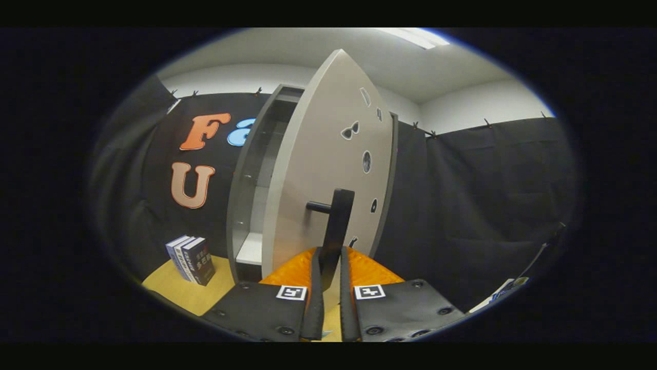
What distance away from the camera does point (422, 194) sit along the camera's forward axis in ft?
4.035

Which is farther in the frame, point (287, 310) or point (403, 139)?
point (403, 139)

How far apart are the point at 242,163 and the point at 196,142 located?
31.98 inches

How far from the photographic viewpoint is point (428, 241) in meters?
1.136

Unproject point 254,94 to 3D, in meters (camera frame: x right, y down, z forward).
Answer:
(-0.525, -0.757, 0.874)

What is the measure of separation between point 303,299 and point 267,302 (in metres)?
0.019

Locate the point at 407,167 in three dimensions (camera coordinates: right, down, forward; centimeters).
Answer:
(57.8, -21.5, 118.7)

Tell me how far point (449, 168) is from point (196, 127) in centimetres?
187.8

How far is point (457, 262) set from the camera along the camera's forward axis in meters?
0.862

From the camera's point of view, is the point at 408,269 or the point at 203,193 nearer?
the point at 203,193

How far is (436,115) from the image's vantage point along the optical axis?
1731mm

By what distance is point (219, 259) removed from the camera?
2.432ft

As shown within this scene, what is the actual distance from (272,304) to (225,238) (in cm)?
98.4

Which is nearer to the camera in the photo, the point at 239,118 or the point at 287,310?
the point at 287,310

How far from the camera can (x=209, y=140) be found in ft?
2.552

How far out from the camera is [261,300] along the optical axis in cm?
6.3

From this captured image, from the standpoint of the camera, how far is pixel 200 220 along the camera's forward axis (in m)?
0.762

